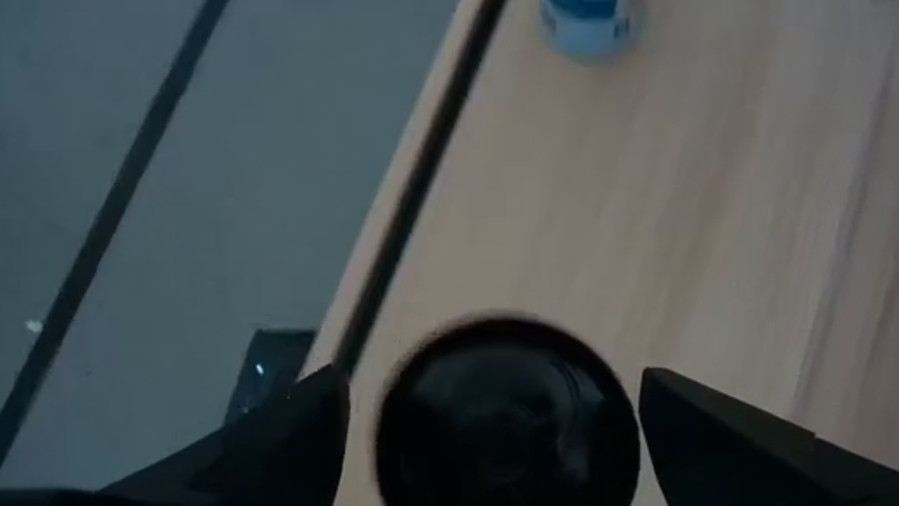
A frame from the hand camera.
### Give the fingertip-relative position of the silver-blue can, gripper frame.
right 5.2 cm, then up 9.4 cm, then forward 20.1 cm

